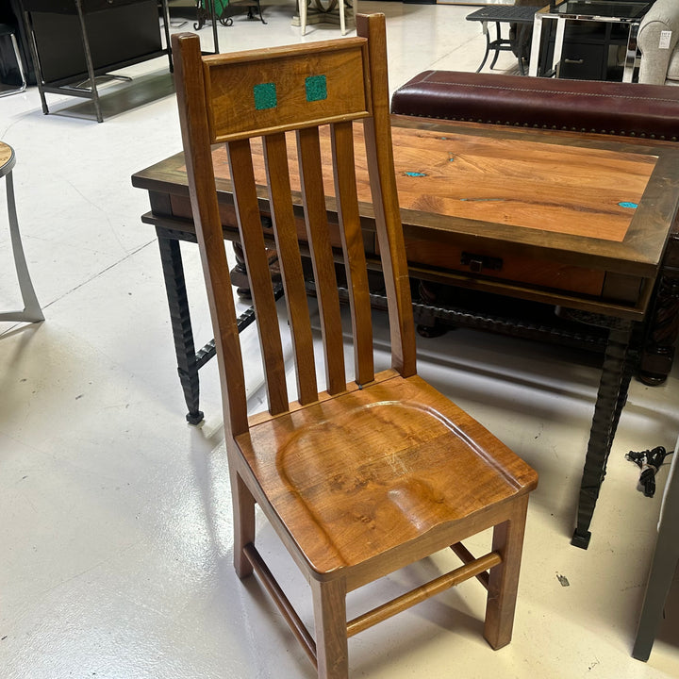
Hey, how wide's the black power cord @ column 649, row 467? about 0.3 ft
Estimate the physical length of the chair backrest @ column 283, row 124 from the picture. about 2.1 ft
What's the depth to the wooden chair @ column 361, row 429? about 7.0 ft
